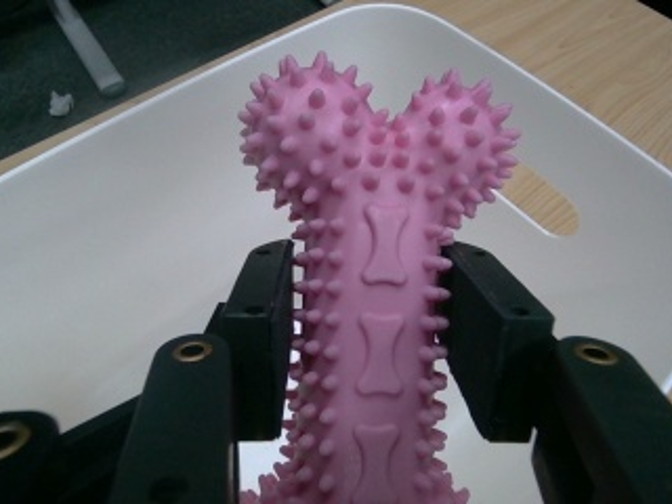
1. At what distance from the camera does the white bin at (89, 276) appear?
20.3 cm.
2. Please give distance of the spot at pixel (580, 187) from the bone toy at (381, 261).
13.8 cm.
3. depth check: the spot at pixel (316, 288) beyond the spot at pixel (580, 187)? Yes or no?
No.
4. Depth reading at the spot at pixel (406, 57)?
21.4 cm.
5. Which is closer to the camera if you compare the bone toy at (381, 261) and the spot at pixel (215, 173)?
The bone toy at (381, 261).
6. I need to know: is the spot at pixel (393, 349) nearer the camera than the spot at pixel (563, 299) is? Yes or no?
Yes.
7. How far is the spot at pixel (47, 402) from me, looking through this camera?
22.4 cm.
